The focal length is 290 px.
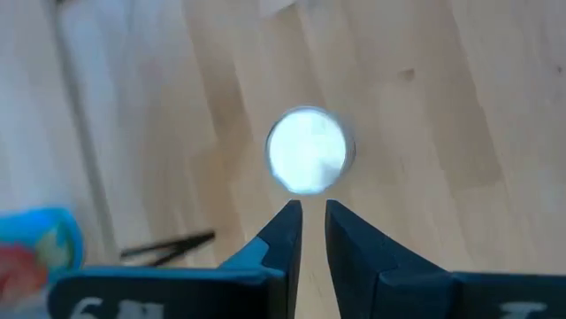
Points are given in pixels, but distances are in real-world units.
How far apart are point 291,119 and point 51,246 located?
0.680ft

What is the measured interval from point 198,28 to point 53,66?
27.5 cm

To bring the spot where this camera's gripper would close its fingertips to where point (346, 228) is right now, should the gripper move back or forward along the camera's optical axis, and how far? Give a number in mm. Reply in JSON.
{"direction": "back", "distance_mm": 30}

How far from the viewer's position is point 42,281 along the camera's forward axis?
211mm

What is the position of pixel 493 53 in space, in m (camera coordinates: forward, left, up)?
(0.265, -0.195, 0.102)

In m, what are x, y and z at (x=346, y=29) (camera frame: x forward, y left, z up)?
(0.307, -0.066, 0.143)

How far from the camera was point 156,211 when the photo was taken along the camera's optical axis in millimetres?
399

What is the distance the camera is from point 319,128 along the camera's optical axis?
222mm

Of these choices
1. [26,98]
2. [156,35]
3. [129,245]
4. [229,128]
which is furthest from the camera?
[26,98]

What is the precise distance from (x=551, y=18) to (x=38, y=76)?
673 mm

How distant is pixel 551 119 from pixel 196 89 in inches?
14.76

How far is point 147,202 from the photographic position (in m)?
0.40

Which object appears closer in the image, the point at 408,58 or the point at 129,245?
the point at 408,58

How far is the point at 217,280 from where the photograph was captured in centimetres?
3.5

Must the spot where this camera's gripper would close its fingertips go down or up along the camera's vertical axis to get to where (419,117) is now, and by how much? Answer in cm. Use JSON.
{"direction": "up", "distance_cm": 6.4}

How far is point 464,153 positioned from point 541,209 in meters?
0.08

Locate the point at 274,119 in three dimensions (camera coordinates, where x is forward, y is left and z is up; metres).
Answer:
(0.337, 0.012, 0.051)

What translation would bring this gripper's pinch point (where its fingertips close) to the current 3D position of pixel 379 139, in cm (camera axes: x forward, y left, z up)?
(19.1, -8.9, 4.3)

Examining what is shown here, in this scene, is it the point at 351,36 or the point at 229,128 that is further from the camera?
the point at 229,128

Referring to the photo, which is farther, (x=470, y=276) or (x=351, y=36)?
(x=351, y=36)

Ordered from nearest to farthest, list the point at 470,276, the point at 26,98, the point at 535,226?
the point at 470,276, the point at 535,226, the point at 26,98

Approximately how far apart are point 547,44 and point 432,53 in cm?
9.2

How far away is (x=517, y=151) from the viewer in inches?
10.32

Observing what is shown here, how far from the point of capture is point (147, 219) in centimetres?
40.4

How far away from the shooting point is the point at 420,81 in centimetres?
28.6

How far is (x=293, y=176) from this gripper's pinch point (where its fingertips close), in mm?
119

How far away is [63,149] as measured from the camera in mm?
451
